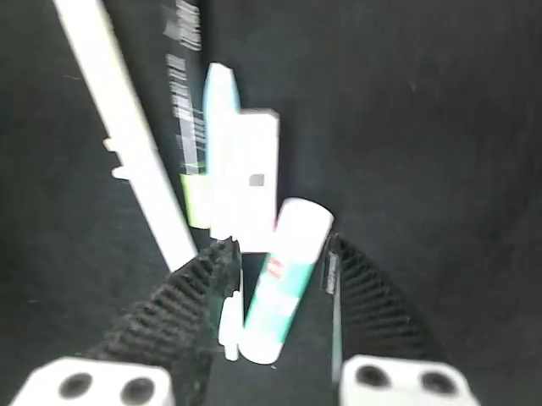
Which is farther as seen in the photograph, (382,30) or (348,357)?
(382,30)

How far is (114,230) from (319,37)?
12.7 centimetres

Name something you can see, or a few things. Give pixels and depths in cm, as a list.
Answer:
- white pen (128, 134): 15.8 cm
- white-and-teal tube (283, 271): 17.5 cm
- white block (254, 168): 16.1 cm
- dark printed pen (183, 85): 15.4 cm

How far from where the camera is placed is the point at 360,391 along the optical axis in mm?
73

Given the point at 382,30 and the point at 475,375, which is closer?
the point at 382,30

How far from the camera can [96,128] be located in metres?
0.17

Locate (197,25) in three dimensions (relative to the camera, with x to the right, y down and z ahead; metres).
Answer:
(-0.026, -0.066, 0.148)

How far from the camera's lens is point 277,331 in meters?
0.19

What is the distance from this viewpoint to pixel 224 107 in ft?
0.50

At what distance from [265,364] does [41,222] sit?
0.14 metres

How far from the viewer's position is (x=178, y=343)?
89 millimetres

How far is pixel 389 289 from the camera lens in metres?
0.10

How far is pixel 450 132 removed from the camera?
0.16 meters

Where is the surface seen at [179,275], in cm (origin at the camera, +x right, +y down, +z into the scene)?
(-2.5, 2.3, 11.1)

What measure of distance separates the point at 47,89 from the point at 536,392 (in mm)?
289

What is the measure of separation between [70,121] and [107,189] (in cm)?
3.3

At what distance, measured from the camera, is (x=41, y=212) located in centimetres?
18.3

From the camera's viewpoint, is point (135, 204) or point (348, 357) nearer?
point (348, 357)
